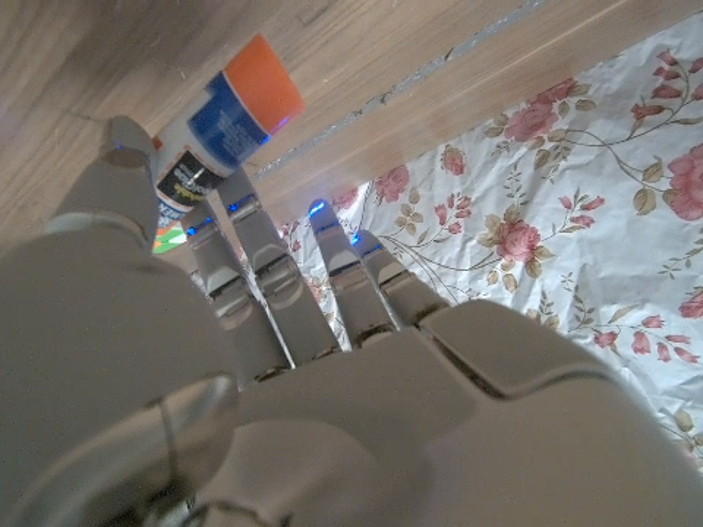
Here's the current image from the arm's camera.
Depth to the point at (x=608, y=160), please. (in mm)

Roughly 454 mm.

What's the distance from my viewpoint to the point at (x=462, y=62), in mm?

Roughly 305 mm.

Is the point at (x=623, y=104) less than 300 mm from the camera?

No.

Depth of the glue stick at pixel (x=224, y=131) from the viewer, in mm?

Roughly 106 mm.

Camera-to-point at (x=164, y=189) range, in mm?

Roughly 114 mm.

Which of these is closer to the viewer: the point at (x=41, y=85) or the point at (x=346, y=303)?

The point at (x=346, y=303).

Looking at this photo, what's the depth of the point at (x=2, y=123), in mm?

Roughly 151 mm.

Measure how far the glue stick at pixel (x=224, y=131) and the point at (x=164, y=189) are from each other. (in mm)

Roughly 31 mm.

